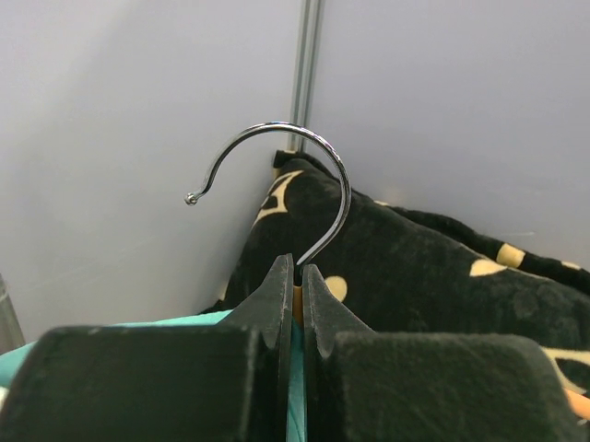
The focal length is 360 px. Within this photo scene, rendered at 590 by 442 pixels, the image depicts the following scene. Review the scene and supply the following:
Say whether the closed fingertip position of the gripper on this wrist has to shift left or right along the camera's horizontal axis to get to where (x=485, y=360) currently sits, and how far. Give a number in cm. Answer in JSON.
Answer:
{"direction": "right", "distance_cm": 1.8}

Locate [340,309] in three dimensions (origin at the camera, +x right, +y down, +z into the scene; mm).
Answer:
(10, 22, 92)

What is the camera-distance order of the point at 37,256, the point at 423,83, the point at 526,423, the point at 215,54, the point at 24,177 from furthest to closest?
1. the point at 423,83
2. the point at 215,54
3. the point at 37,256
4. the point at 24,177
5. the point at 526,423

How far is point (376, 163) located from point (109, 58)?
1.533ft

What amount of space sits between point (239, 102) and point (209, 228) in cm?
24.2

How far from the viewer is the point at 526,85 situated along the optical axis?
20.00 inches

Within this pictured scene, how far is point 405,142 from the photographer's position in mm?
644

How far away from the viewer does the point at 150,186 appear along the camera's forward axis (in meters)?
0.55

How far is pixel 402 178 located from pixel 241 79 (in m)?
0.34

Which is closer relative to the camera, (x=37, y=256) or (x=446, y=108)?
(x=37, y=256)

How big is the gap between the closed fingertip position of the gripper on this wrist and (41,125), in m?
0.41

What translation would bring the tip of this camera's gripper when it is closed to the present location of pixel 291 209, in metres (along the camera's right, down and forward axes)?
(-0.015, -0.044, 0.479)

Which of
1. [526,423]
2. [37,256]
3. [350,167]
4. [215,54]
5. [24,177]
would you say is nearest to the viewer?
[526,423]

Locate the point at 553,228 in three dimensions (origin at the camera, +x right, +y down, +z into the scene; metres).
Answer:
(0.389, 0.007, 0.547)

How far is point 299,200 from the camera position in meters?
0.64

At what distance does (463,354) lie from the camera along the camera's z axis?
33 mm

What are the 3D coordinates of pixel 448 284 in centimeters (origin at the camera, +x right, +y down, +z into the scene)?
(19.7, 7.9, 47.7)

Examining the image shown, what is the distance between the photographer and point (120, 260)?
0.57m

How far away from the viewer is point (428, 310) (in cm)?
46.8

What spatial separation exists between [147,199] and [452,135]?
1.643 ft

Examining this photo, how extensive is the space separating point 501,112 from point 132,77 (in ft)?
1.73

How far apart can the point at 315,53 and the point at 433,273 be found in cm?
46.3

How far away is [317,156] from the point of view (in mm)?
772

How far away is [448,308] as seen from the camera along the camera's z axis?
1.512ft

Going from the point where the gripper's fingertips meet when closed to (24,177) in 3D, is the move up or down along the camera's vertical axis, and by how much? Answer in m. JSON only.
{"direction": "up", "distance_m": 0.073}

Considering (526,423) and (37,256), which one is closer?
(526,423)
